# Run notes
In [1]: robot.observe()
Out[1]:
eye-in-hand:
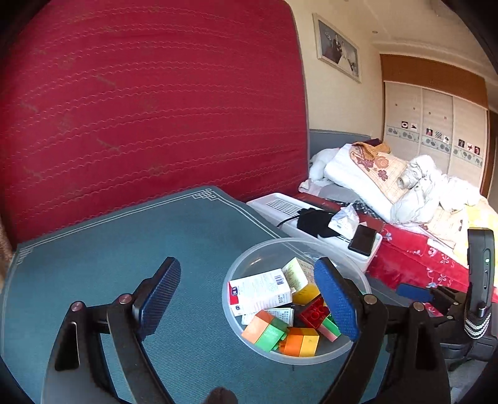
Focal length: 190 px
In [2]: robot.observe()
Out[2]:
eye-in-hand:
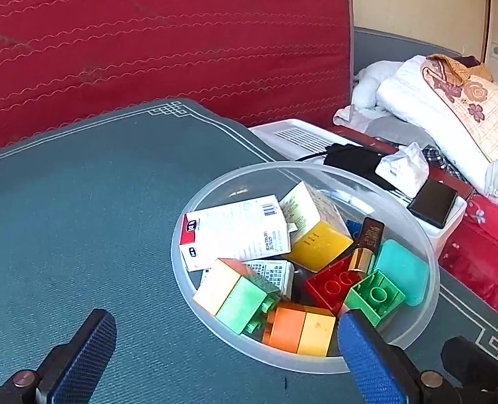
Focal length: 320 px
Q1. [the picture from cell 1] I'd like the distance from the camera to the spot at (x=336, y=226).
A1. approximately 21.6 inches

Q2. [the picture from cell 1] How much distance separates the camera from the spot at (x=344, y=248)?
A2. approximately 19.9 inches

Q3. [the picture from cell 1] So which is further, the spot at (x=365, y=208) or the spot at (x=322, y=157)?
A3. the spot at (x=322, y=157)

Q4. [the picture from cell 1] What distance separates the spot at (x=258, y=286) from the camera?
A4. approximately 8.5 inches

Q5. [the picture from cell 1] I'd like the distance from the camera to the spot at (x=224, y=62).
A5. approximately 24.9 inches

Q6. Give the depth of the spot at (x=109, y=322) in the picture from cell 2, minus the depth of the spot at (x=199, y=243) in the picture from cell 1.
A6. -11.5 inches

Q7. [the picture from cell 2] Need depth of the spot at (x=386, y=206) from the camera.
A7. approximately 11.8 inches

